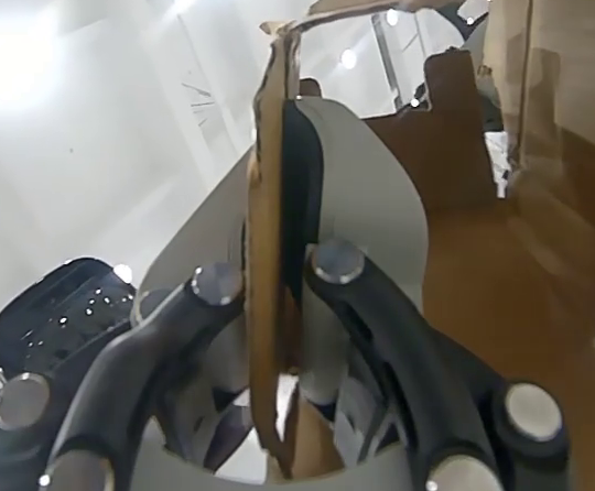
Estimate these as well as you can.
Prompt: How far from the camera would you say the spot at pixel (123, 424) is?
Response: around 7.1 centimeters

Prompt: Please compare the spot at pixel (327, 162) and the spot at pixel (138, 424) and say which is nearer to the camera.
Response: the spot at pixel (138, 424)

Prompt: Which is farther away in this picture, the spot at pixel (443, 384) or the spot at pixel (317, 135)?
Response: the spot at pixel (317, 135)

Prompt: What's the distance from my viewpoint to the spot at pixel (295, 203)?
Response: around 10.3 centimeters

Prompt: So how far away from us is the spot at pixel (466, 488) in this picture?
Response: around 6.6 centimeters

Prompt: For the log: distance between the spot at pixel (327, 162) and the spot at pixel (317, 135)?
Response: around 0.6 centimeters

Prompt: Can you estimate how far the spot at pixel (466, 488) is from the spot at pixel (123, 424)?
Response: around 4.1 centimeters

